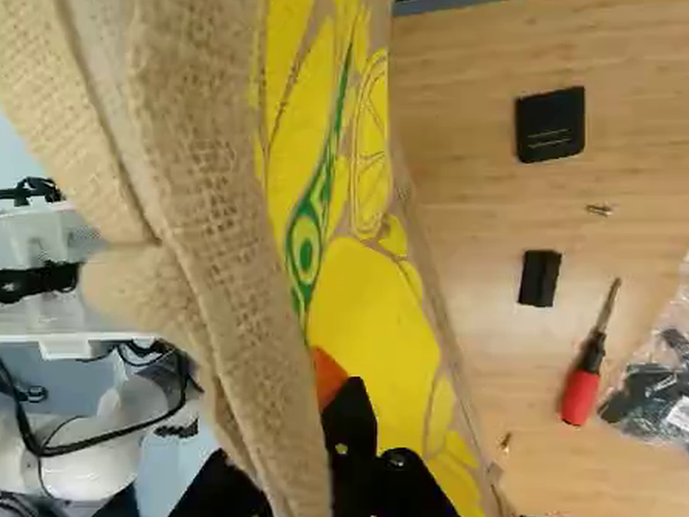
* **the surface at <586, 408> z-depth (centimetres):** 43.1
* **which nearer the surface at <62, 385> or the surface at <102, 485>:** surface at <102, 485>
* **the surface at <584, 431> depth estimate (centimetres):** 45.7
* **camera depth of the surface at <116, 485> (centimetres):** 48.2
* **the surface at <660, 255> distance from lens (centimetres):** 42.5
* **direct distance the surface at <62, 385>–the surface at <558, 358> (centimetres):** 189.8
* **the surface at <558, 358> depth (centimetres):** 45.3
